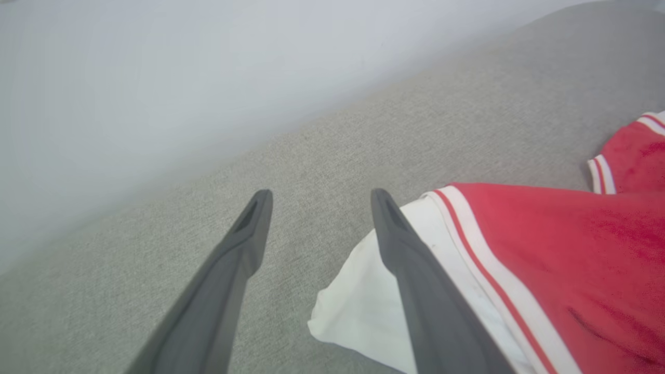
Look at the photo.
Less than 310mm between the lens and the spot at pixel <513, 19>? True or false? False
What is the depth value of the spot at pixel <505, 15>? In camera coordinates, the spot at pixel <505, 15> has a depth of 465mm.
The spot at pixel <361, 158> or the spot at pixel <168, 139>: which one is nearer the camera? The spot at pixel <361, 158> and the spot at pixel <168, 139> differ in depth, and the closer of them is the spot at pixel <361, 158>.
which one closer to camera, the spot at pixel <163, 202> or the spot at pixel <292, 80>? Looking at the spot at pixel <163, 202> and the spot at pixel <292, 80>, what sits nearer the lens is the spot at pixel <163, 202>.
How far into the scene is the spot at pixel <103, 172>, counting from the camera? The distance from the camera to the spot at pixel <103, 172> comes out to 369mm.
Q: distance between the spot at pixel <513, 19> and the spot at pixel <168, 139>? The vector from the spot at pixel <513, 19> to the spot at pixel <168, 139> has a length of 660mm.
